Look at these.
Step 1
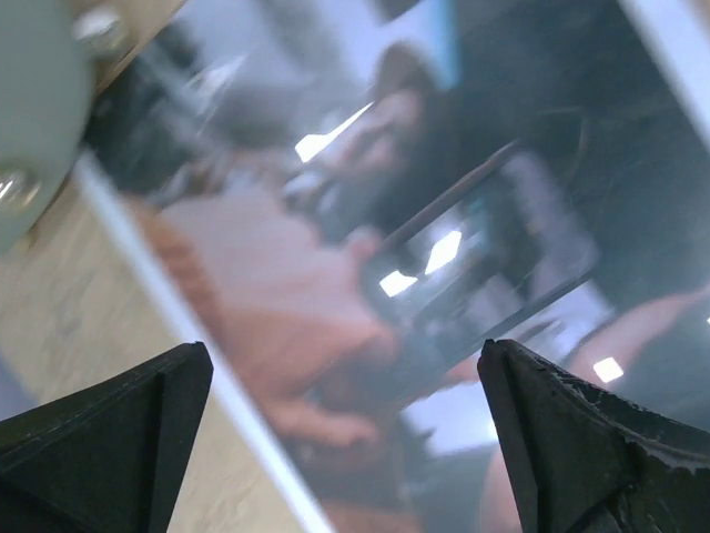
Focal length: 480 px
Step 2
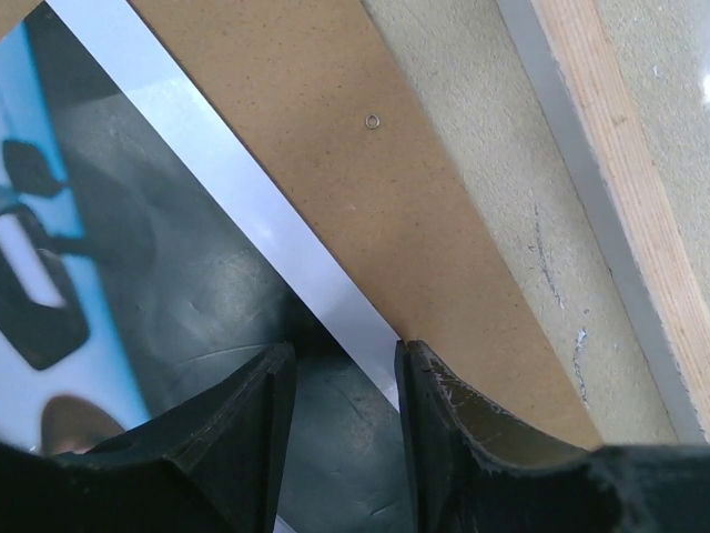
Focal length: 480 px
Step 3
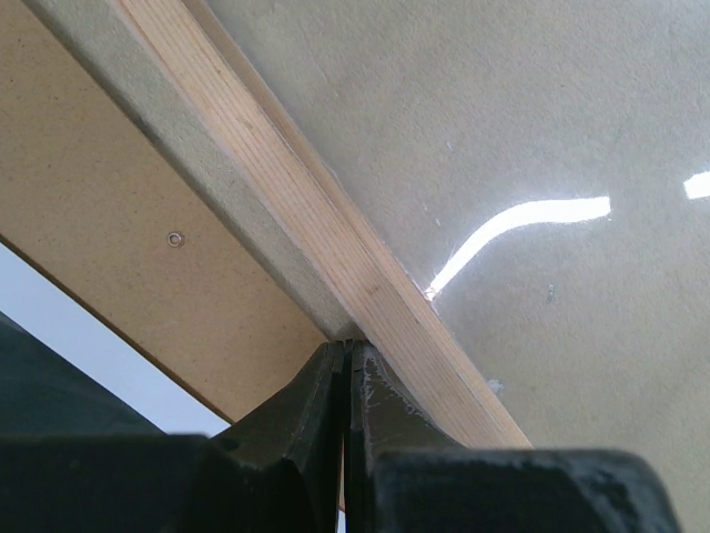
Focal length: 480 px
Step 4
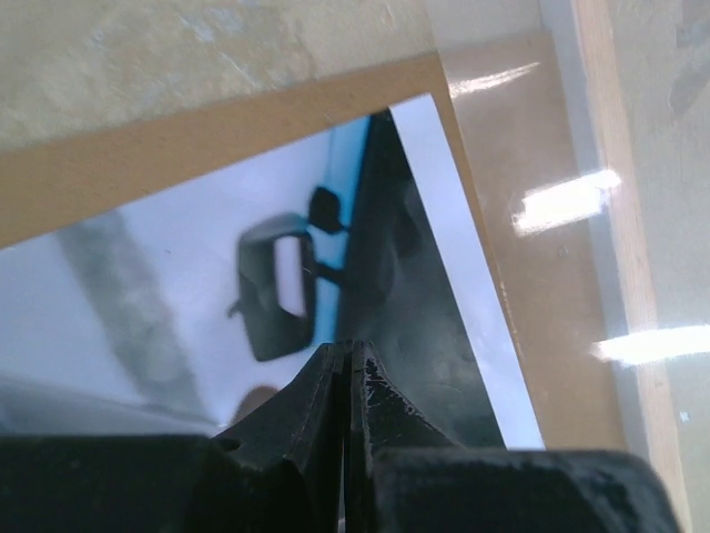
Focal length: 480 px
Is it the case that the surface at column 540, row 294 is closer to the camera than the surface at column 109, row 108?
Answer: No
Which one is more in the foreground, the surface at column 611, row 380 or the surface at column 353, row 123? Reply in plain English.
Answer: The surface at column 353, row 123 is nearer.
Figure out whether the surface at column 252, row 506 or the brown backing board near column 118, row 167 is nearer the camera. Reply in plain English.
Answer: The surface at column 252, row 506 is closer to the camera.
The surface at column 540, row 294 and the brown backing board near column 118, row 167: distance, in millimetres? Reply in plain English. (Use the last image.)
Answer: approx 171 mm
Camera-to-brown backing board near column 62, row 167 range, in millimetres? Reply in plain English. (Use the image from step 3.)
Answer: It's about 137 mm away.
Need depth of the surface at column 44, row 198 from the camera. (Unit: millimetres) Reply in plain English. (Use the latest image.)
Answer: I'd say 171 mm.
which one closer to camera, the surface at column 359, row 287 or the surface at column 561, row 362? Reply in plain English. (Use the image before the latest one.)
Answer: The surface at column 359, row 287 is nearer.
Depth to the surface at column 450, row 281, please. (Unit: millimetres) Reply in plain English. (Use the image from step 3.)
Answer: Roughly 153 mm.
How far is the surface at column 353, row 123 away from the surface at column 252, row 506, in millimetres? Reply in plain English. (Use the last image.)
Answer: Around 152 mm.
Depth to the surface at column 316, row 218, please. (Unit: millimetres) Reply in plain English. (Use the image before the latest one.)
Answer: Estimated at 133 mm.
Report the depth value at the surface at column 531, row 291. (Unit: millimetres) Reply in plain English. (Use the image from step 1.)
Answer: 219 mm.
